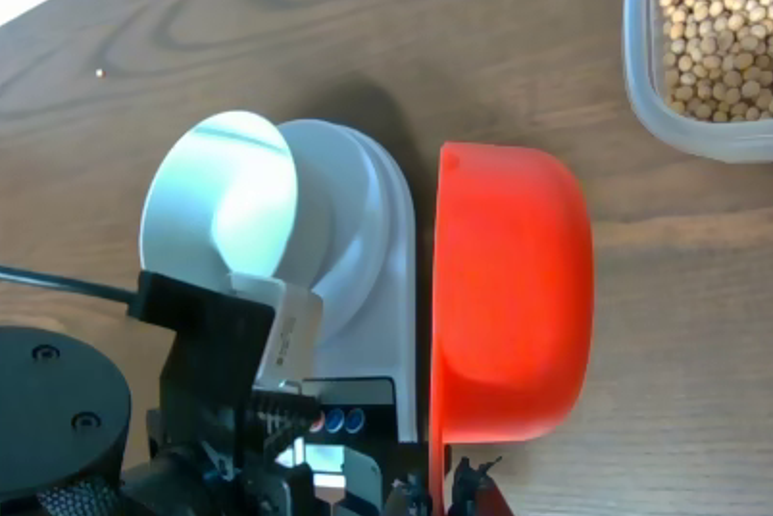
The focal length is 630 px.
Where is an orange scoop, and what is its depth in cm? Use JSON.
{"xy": [512, 243], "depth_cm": 9.4}
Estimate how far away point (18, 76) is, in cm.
63.9
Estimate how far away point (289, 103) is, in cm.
44.3
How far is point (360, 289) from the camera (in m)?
0.348
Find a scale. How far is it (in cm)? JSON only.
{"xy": [293, 185], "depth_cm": 31.3}
